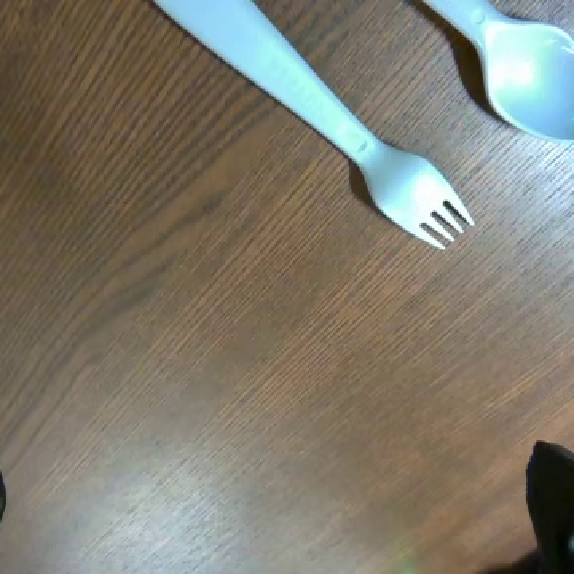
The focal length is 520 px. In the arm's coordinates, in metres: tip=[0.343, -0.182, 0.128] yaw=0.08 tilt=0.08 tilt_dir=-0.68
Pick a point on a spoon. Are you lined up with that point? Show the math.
Spoon: pixel (546, 88)
Going straight down, the gripper lands at: (235, 217)
Gap right in the image ~ 0.114 m
Gap up in the image ~ 0.052 m
Image right, in the arm's axes = (cos(yaw), sin(yaw)) = (cos(0.08), sin(0.08)) = (0.997, 0.080)
Image up, in the arm's axes = (-sin(yaw), cos(yaw)) = (-0.080, 0.997)
Move = gap right * image right + gap up * image up = 0.114 * (0.997, 0.080) + 0.052 * (-0.080, 0.997) = (0.109, 0.061) m
New position = tip + move = (0.343, -0.182) + (0.109, 0.061) = (0.452, -0.121) m
Distance to move = sqrt(0.109**2 + 0.061**2) = 0.125 m
Lined up (within 0.02 m)? 0.125 >= 0.02, so no
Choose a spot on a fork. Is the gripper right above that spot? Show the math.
Fork: pixel (413, 196)
Going straight down, the gripper lands at: (235, 217)
Gap right in the image ~ 0.070 m
Gap up in the image ~ 0.011 m
Image right, in the arm's axes = (cos(yaw), sin(yaw)) = (cos(0.08), sin(0.08)) = (0.997, 0.080)
Image up, in the arm's axes = (-sin(yaw), cos(yaw)) = (-0.080, 0.997)
Move = gap right * image right + gap up * image up = 0.070 * (0.997, 0.080) + 0.011 * (-0.080, 0.997) = (0.069, 0.017) m
New position = tip + move = (0.343, -0.182) + (0.069, 0.017) = (0.412, -0.165) m
Distance to move = sqrt(0.069**2 + 0.017**2) = 0.071 m
Lined up (within 0.02 m)? 0.071 >= 0.02, so no
